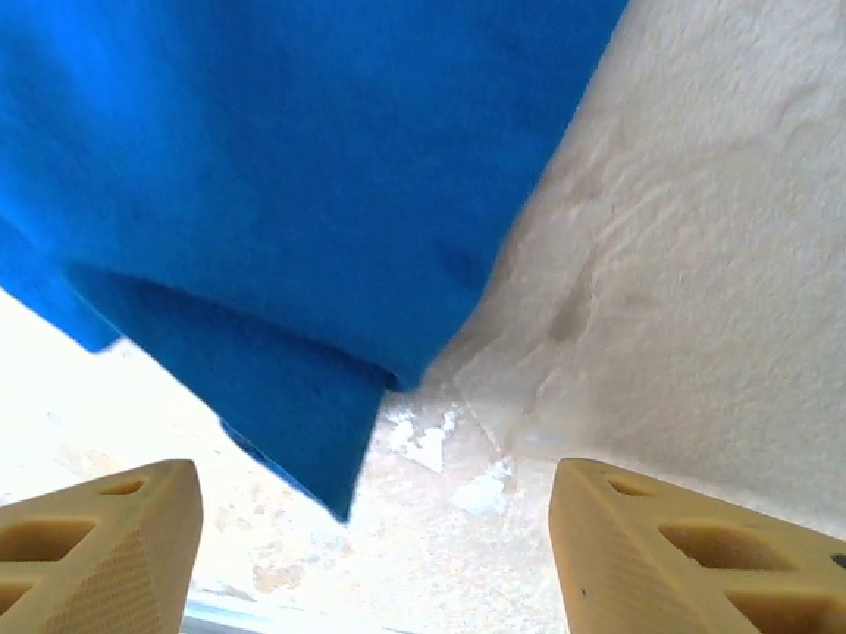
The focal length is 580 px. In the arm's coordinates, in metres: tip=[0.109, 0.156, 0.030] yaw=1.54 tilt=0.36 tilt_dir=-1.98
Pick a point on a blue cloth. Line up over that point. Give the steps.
Blue cloth: at (250, 153)
Going straight down, the gripper lands at: (415, 415)
Gap right in the picture ≈ -0.024 m
Gap up in the picture ≈ 0.051 m
Picture right, in the arm's axes = (cos(yaw), sin(yaw)) = (cos(1.54), sin(1.54)) = (0.031, 1.000)
Picture up, in the arm's axes = (-sin(yaw), cos(yaw)) = (-1.000, 0.031)
Move = gap right * picture right + gap up * picture up = -0.024 * (0.031, 1.000) + 0.051 * (-1.000, 0.031) = (-0.052, -0.022) m
Goal = tip + move = (0.109, 0.156) + (-0.052, -0.022) = (0.057, 0.134) m
Length of the move = sqrt((-0.052)^2 + (-0.022)^2) = 0.056 m
Lined up to begin with (within 0.02 m)? 0.056 >= 0.02, so no
